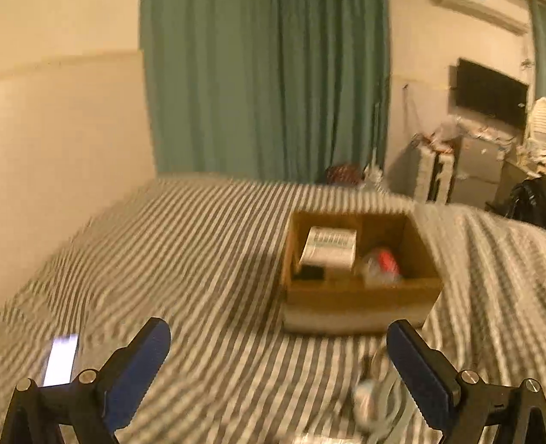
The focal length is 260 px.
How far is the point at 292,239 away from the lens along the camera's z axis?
1.263 feet

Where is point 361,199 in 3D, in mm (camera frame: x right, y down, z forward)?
(223, -60, 642)

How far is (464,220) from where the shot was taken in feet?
1.685

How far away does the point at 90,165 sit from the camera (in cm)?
57.8

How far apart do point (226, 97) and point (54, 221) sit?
1072 mm

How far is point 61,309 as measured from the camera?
36.1 cm

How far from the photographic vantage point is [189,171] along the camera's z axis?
1125 mm

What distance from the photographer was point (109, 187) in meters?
0.652

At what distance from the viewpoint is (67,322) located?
1.122ft

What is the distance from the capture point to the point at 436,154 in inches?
58.36

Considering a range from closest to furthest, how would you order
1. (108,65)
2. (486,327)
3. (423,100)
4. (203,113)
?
1. (486,327)
2. (108,65)
3. (203,113)
4. (423,100)

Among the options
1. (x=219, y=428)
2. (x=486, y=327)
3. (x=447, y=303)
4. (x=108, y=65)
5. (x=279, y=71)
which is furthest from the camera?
(x=279, y=71)

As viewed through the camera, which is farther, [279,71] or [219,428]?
[279,71]

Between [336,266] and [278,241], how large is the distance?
0.205 meters

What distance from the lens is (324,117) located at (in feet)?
6.986

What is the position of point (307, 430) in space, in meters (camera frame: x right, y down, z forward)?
(0.036, 0.214, 0.208)

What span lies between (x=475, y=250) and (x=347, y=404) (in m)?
0.408

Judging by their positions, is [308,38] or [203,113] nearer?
[203,113]

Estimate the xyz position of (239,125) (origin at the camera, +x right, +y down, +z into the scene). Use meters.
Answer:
(-0.195, -0.559, 1.440)

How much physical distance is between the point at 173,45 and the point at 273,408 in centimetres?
116.1

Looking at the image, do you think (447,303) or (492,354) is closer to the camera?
(492,354)

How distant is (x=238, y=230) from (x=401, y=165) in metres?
1.892

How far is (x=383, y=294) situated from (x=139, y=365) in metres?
0.266
